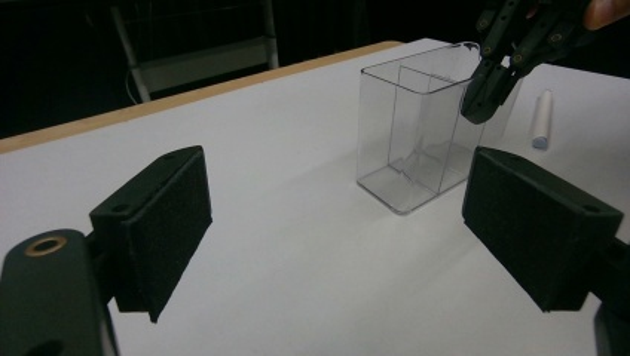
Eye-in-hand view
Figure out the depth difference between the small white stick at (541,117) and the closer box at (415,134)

13.6 cm

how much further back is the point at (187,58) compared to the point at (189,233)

160.7 cm

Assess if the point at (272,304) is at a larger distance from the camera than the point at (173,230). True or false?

True

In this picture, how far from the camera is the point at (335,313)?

19.6 cm

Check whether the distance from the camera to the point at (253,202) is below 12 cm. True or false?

False

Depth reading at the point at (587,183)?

28.3 cm

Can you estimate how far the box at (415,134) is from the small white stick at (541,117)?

23.3 cm

